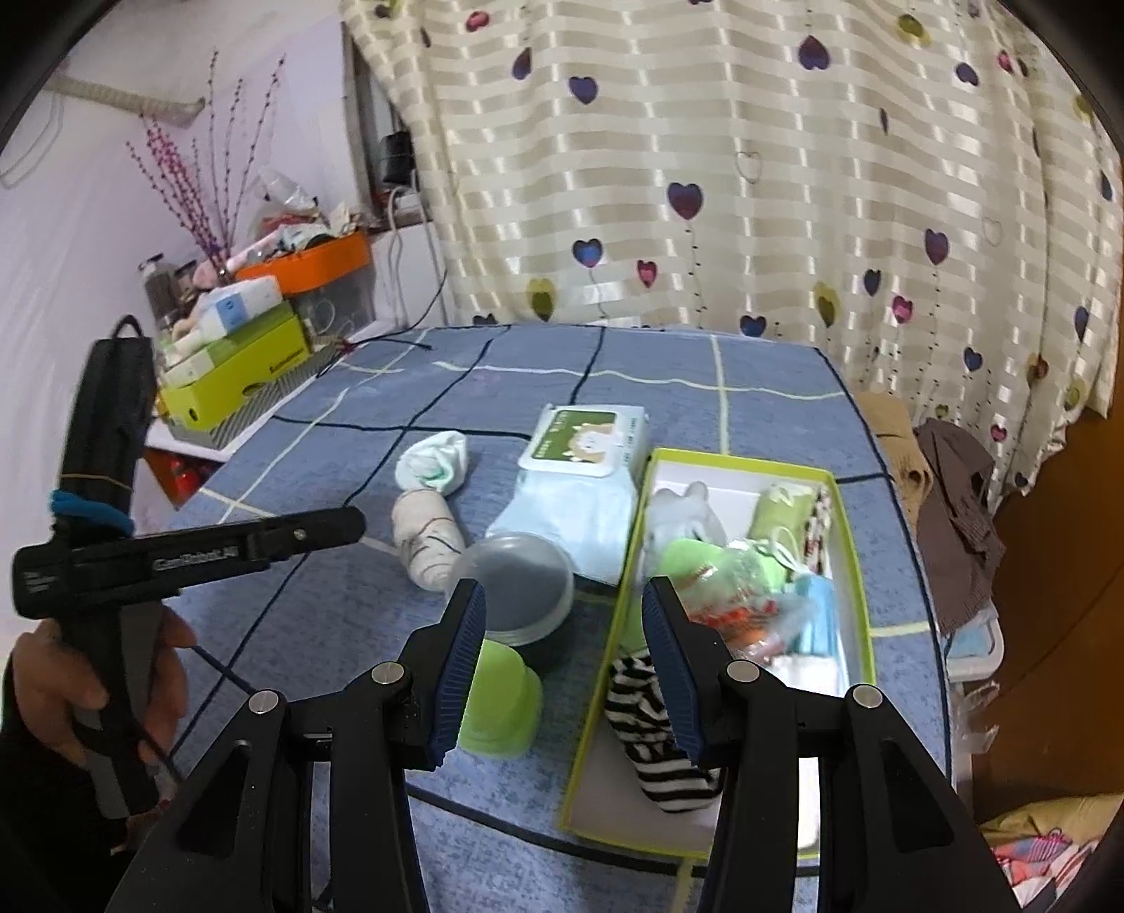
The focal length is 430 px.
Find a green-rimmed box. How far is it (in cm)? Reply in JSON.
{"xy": [606, 806], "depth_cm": 17.3}
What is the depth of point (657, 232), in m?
0.60
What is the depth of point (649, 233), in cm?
60.3
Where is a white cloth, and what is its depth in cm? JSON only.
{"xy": [435, 464], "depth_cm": 34.0}
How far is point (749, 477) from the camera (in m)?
0.33
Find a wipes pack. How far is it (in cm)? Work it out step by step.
Position in the image: (583, 461)
Opposite edges: (523, 453), (636, 502)
Apparent span = √((636 - 523)² + (502 - 453)²) = 123 px
Real span ≈ 8.2 cm
Depth = focal length × real span / apparent span = 430 × 8.2 / 123 = 28.7 cm
